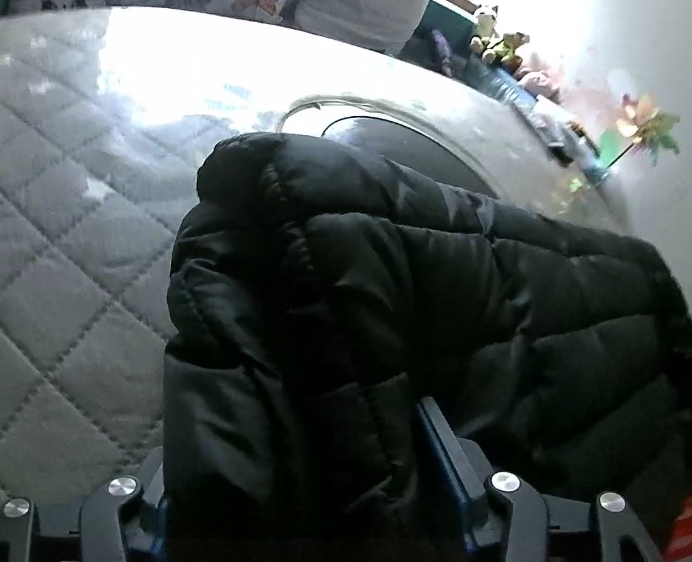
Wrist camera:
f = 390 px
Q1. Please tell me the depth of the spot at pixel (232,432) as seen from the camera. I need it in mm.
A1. 86

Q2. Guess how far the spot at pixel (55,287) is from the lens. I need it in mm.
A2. 154

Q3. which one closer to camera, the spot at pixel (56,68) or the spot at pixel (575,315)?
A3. spot at pixel (575,315)

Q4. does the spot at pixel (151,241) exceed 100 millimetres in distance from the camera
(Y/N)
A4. Y

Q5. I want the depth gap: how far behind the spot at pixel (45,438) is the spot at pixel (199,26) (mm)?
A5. 287

